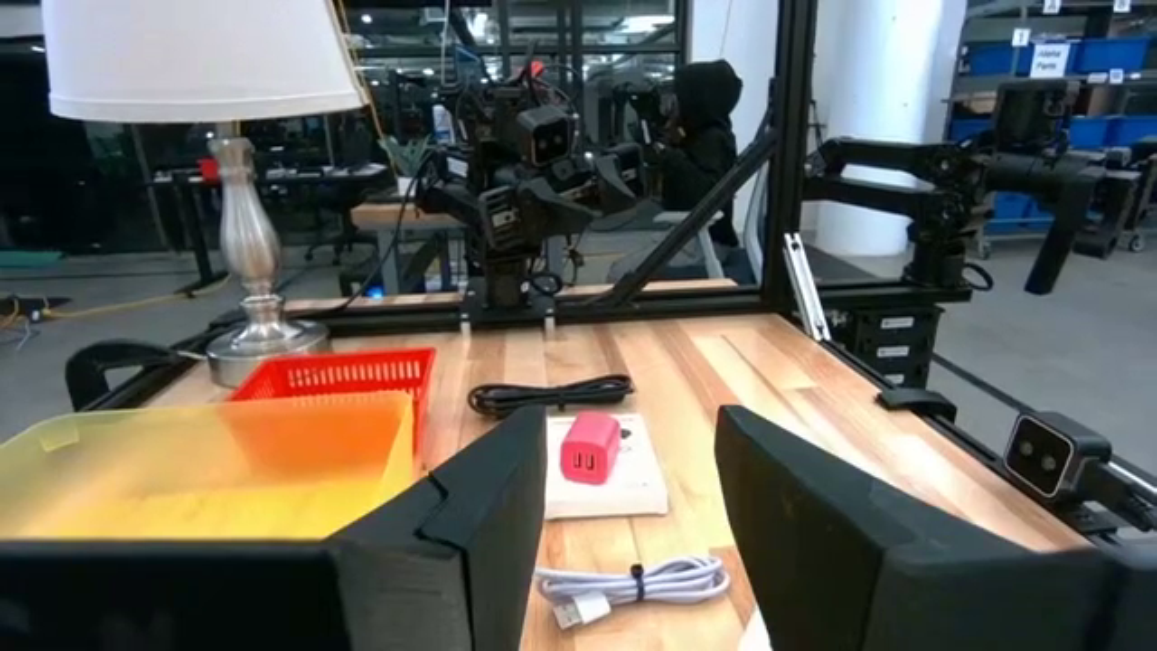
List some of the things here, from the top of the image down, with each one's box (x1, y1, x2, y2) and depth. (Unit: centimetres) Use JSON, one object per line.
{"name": "table lamp", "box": [42, 0, 367, 387], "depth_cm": 46.8}
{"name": "blue storage bin", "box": [1070, 38, 1150, 74], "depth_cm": 335.7}
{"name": "blue storage bin", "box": [967, 43, 1014, 76], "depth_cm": 360.7}
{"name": "office chair", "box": [306, 119, 378, 266], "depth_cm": 331.1}
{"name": "red plastic basket", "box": [228, 349, 436, 452], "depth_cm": 54.5}
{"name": "black coiled cable", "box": [468, 374, 635, 418], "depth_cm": 52.6}
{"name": "yellow plastic bin", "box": [0, 392, 414, 541], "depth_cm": 43.8}
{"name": "red usb charger", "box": [560, 412, 620, 485], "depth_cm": 38.7}
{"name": "black webcam", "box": [1003, 412, 1112, 503], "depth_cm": 38.5}
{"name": "white notebook", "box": [544, 414, 669, 519], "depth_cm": 39.6}
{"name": "white usb cable", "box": [535, 557, 730, 629], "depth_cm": 31.3}

